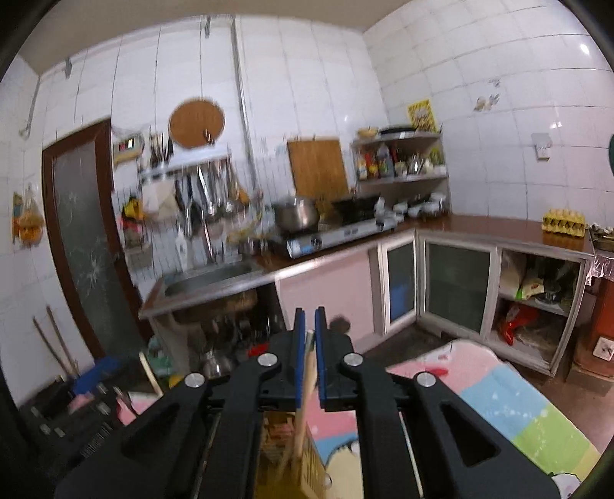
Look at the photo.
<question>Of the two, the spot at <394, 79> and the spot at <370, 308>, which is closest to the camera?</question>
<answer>The spot at <370, 308>.</answer>
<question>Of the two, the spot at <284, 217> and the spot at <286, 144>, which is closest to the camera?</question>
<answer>The spot at <284, 217>.</answer>
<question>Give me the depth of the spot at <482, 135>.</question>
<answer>~3.8 ft.</answer>
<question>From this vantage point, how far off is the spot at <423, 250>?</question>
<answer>~4.4 ft.</answer>
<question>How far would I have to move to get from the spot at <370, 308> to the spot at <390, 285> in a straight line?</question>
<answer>~0.6 ft.</answer>
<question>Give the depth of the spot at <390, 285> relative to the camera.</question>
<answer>~4.4 ft.</answer>
